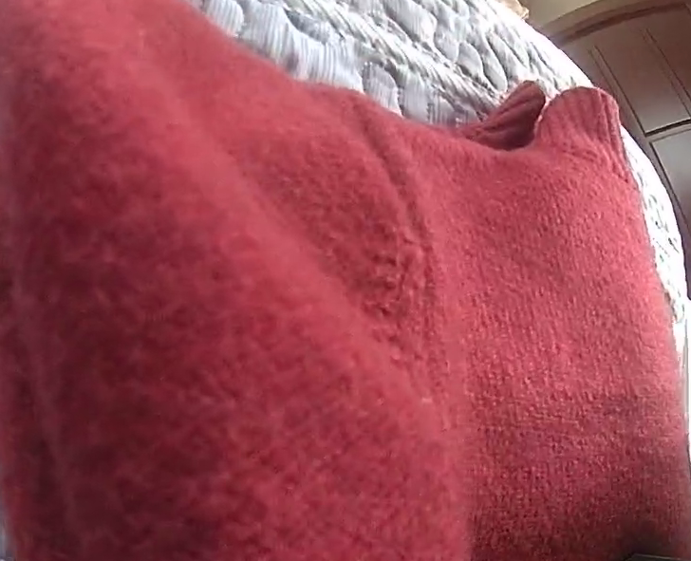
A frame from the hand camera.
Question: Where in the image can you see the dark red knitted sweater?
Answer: (278, 381)

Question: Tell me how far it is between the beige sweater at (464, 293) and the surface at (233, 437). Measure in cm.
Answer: I don't see any beige sweater in this image.

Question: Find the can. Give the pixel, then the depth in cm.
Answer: I don't see any can in this image.

